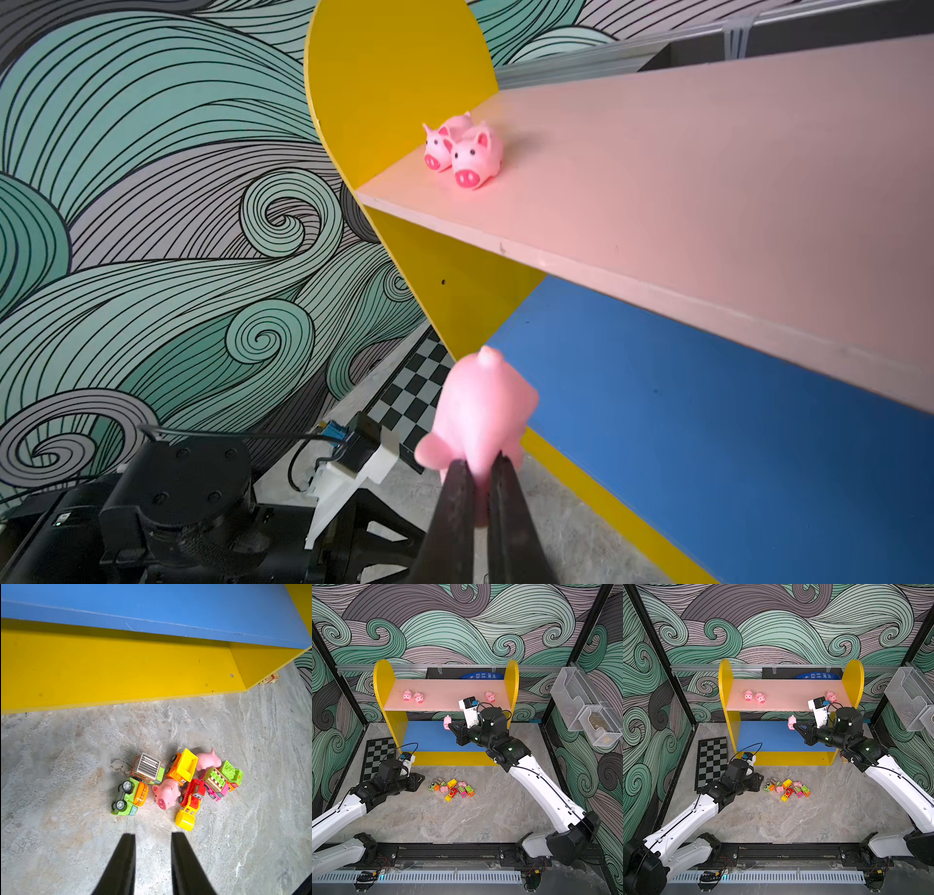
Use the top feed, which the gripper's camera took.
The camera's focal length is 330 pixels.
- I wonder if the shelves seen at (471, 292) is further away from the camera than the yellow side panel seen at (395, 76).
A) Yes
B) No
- A) Yes
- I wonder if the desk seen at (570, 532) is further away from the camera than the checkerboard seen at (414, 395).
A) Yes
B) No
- B) No
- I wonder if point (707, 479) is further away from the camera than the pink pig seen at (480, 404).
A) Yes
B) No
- A) Yes
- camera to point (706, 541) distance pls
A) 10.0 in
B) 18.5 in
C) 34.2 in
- A) 10.0 in
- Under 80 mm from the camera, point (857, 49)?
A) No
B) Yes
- A) No
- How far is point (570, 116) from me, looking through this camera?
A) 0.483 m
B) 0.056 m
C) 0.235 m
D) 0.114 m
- C) 0.235 m
